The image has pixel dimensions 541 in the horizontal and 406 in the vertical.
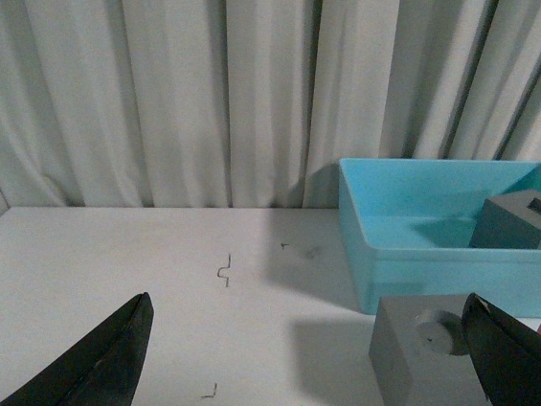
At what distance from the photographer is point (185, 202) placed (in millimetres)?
649

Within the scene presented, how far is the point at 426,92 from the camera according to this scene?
56.8 centimetres

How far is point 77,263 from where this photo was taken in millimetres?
521

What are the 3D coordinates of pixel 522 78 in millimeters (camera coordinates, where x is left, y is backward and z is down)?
(-353, -543, -175)

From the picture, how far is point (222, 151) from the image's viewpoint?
23.78 inches

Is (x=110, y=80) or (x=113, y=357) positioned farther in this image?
(x=110, y=80)

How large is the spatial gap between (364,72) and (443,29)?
0.398ft

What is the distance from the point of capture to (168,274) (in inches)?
19.94

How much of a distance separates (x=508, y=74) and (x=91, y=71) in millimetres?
579

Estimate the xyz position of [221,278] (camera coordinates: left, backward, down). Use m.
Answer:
(0.065, -0.502, 0.099)

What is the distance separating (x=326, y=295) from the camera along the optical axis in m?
0.474

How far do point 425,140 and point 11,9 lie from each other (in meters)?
0.605

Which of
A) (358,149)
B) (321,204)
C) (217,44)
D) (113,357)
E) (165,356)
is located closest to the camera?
(113,357)

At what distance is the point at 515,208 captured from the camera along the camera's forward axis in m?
0.494

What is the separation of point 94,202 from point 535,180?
2.327 feet

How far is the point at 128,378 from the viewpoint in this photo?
3.32 inches

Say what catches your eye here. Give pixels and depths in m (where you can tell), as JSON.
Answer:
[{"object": "box", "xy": [438, 264]}, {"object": "square-hole cube", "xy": [524, 220], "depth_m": 0.468}, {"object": "round-hole cube", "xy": [433, 375]}]

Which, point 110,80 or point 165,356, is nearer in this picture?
point 165,356
